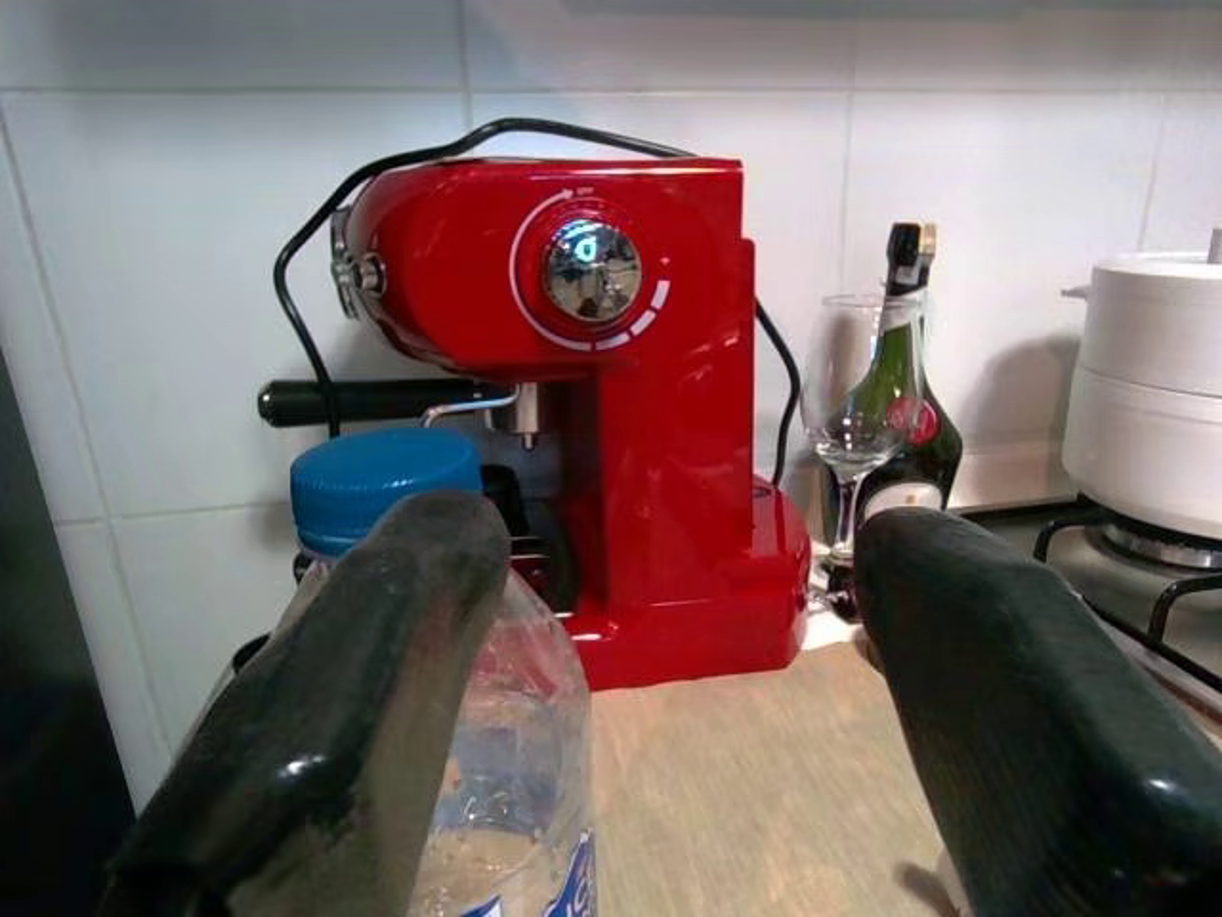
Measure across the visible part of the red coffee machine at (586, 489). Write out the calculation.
True span ≈ 28.1 cm
Endpoints: (527, 162), (621, 684)
Apparent span = √((621 - 527)² + (684 - 162)²) = 530 px
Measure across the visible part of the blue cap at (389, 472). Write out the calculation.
True span ≈ 3.1 cm
Endpoints: (294, 516), (464, 438)
Apparent span = √((464 - 294)² + (516 - 438)²) = 187 px
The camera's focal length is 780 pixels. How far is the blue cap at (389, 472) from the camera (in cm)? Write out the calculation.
Distance = focal length × true span / apparent span = 780 × 3.1 / 187 = 12.9 cm
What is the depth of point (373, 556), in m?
0.075
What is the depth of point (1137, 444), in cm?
51.9
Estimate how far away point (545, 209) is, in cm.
35.4
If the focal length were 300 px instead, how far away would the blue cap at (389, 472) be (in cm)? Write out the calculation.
Distance = focal length × true span / apparent span = 300 × 3.1 / 187 = 5.0 cm
